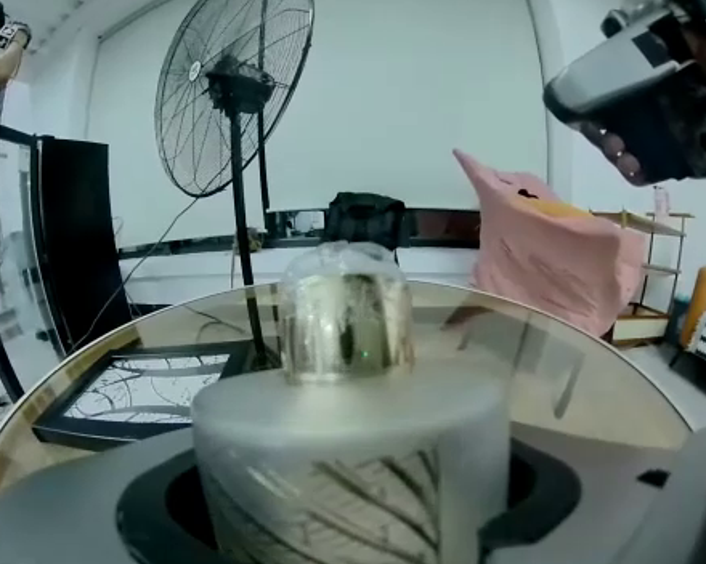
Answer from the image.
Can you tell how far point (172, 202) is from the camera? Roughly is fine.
Around 55 in.
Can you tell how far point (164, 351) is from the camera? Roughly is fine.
Around 7 in.
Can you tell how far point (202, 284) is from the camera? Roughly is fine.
Around 52 in.
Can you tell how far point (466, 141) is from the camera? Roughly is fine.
Around 47 in.
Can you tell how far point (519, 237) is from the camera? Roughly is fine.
Around 27 in.
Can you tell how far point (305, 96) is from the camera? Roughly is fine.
Around 47 in.
